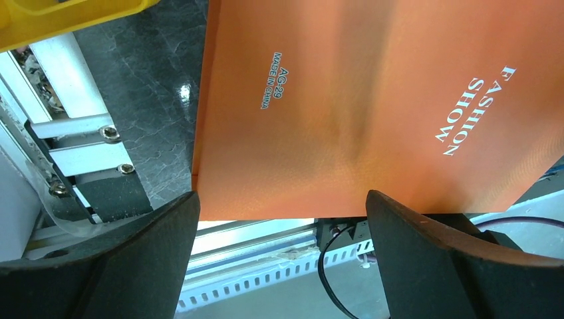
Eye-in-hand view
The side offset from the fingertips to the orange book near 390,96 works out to 0.055 meters right.
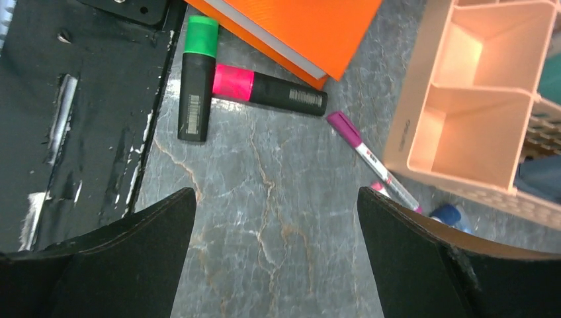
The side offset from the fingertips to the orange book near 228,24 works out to 0.042 meters left.
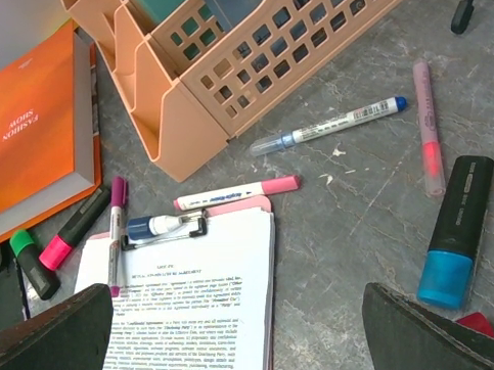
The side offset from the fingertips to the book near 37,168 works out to 0.225 meters left.
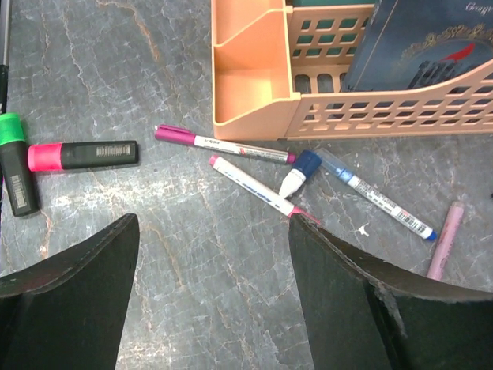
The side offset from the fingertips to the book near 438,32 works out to 0.166 meters right.
